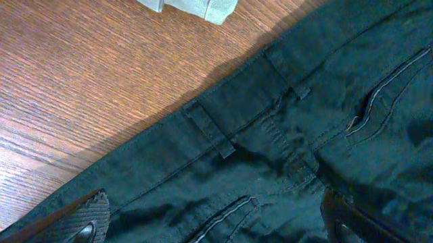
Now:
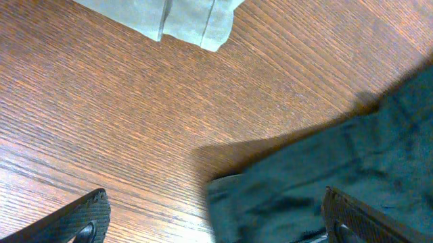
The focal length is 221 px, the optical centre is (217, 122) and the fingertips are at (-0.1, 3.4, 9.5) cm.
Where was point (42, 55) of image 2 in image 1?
[35, 25]
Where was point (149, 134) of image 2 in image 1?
[151, 113]
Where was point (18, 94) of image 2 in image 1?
[11, 67]
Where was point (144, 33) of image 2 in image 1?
[144, 3]
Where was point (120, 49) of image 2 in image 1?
[119, 21]
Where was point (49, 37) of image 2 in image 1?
[41, 6]
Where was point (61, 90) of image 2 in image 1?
[57, 65]
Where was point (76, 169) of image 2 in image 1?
[74, 147]
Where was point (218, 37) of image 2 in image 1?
[224, 7]
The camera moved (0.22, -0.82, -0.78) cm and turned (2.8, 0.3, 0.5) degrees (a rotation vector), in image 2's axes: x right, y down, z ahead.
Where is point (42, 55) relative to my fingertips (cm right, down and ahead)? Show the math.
In image 1: (35, 25)
Lens distortion: small
With the camera's turn undone = (35, 25) rotated by (-2.8, -0.3, -0.5) degrees = (36, 39)
Disparity in y = 39 - 55 = -16 px
Pixels from centre = 39 - 122 = -83 px
Depth = (focal length * move down - pixels from centre * move ahead) / disparity = (221 * (-0.82) - (-83) * (-0.78)) / (-16) = (-181.22 - 64.74) / (-16) = -245.96 / (-16) = 15.4 cm
Right of the camera ≈ -12.4 cm
Down from the camera ≈ -4.8 cm
Offset = (right, down, depth) - fingertips = (-12.4, -4.8, 15.4) - (-0.1, 3.4, 9.5) = (-12.3, -8.2, 5.9) cm
If I closed now, would that point be between the fingertips? no
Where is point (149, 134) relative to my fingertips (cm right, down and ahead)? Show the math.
In image 1: (151, 113)
Lens distortion: small
With the camera's turn undone = (151, 113) rotated by (-2.8, -0.3, -0.5) degrees = (150, 124)
Disparity in y = 124 - 134 = -10 px
Pixels from centre = 124 - 122 = 2 px
Depth = (focal length * move down - pixels from centre * move ahead) / disparity = (221 * (-0.82) - 2 * (-0.78)) / (-10) = (-181.22 - (-1.56)) / (-10) = -179.66 / (-10) = 18.0 cm
Right of the camera = (x - centre x) * depth / focal length = (149 - 217) * 18.0 / 221 = -5.5 cm
Down from the camera = (y - centre y) * depth / focal length = (134 - 122) * 18.0 / 221 = 1.0 cm
Offset = (right, down, depth) - fingertips = (-5.5, 1.0, 18.0) - (-0.1, 3.4, 9.5) = (-5.4, -2.4, 8.5) cm
If I closed now, would that point be between the fingertips? no
